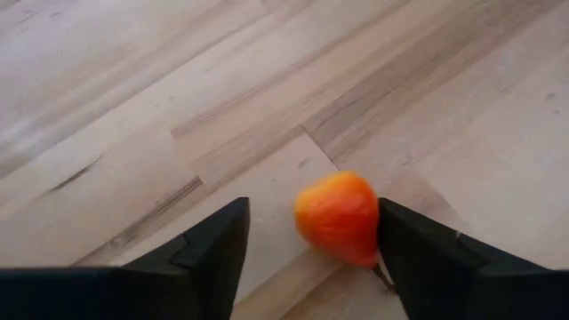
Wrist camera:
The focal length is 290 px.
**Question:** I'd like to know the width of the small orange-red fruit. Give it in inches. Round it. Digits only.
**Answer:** 1

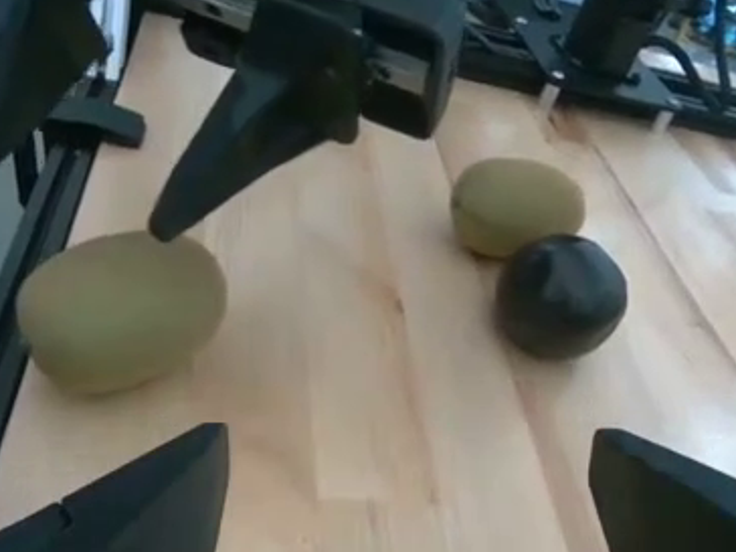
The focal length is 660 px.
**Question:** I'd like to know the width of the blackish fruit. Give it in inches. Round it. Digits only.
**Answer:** 2

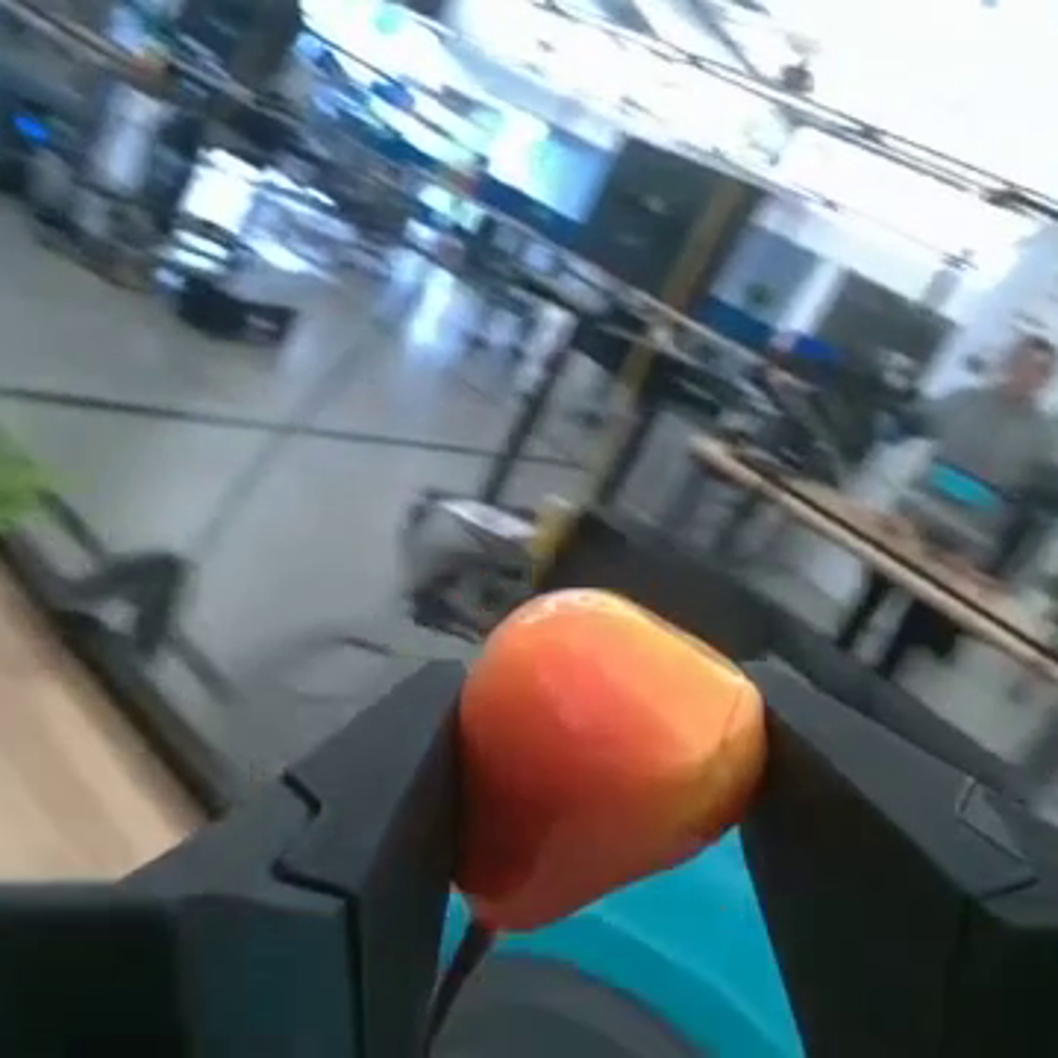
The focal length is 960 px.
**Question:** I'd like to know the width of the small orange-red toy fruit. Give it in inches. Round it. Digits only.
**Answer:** 1

